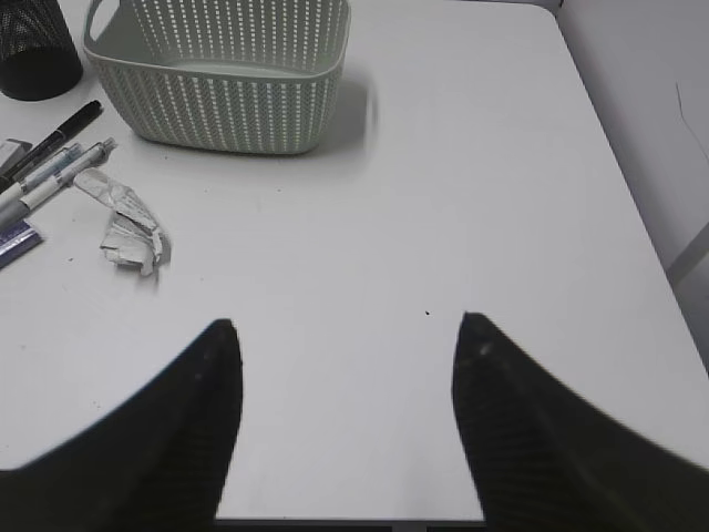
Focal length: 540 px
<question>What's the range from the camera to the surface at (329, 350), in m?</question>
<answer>around 0.372 m</answer>
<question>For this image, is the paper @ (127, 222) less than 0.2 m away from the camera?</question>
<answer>nope</answer>
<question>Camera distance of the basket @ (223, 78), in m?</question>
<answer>around 0.405 m</answer>
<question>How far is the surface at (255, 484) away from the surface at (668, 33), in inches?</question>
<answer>around 20.3 in</answer>
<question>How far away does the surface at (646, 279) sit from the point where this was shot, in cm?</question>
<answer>around 42.5 cm</answer>
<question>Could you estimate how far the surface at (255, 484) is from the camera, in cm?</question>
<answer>around 31.8 cm</answer>
